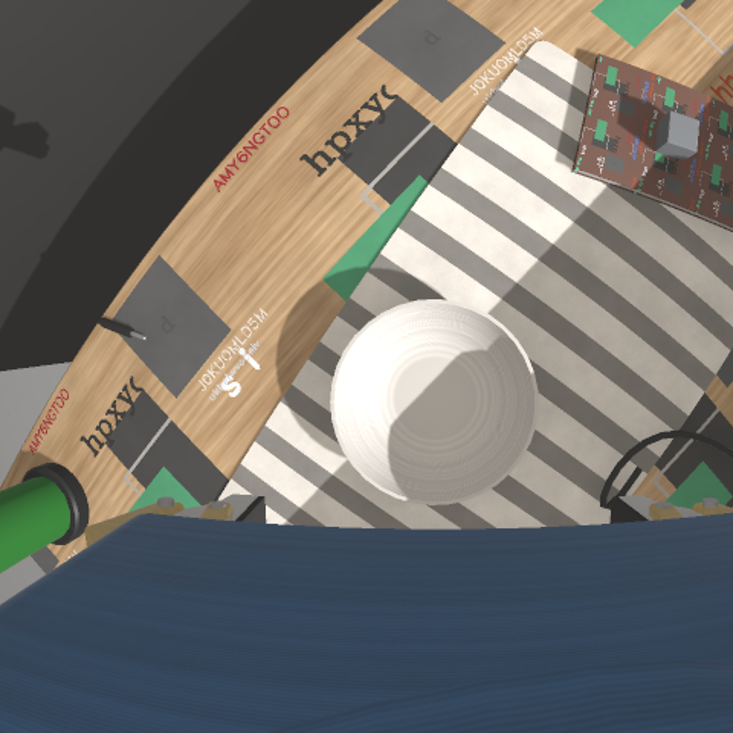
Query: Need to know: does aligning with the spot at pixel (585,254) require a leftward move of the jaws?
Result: No
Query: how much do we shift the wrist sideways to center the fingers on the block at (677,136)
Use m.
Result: Around 0.209 metres to the right.
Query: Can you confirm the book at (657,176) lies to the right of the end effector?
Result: Yes
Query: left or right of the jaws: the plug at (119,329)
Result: Left, that's it.
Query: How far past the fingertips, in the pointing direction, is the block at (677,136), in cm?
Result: It's 22.9 centimetres.
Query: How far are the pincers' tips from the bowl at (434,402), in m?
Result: Distance is 0.289 metres.
